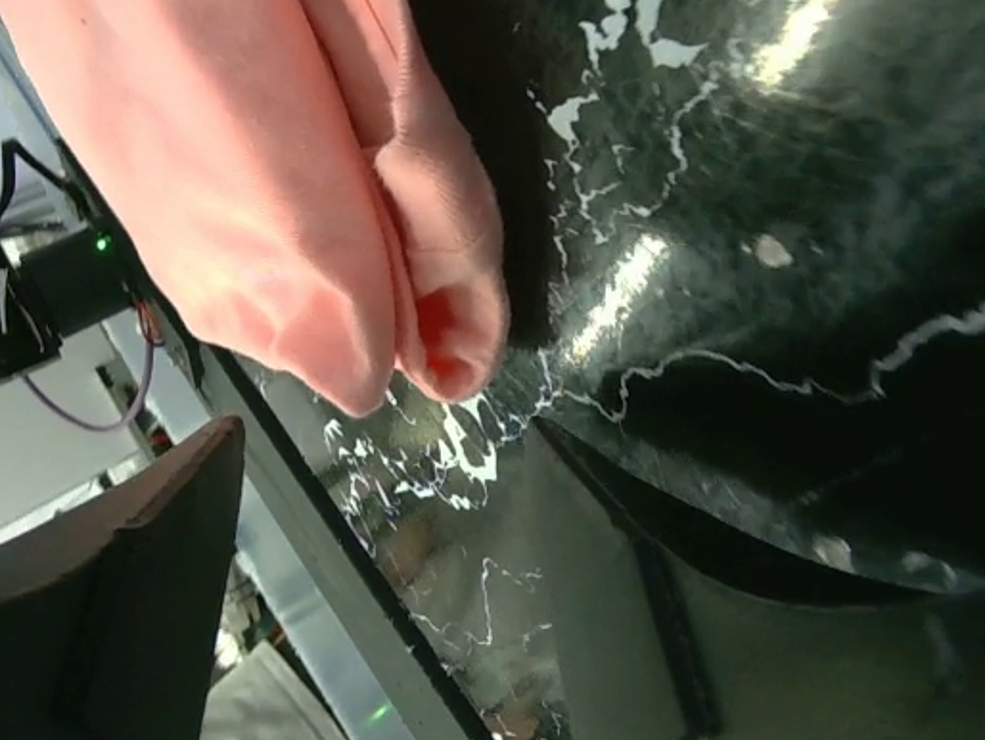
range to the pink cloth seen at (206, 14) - 14 cm
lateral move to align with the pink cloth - 3 cm to the left
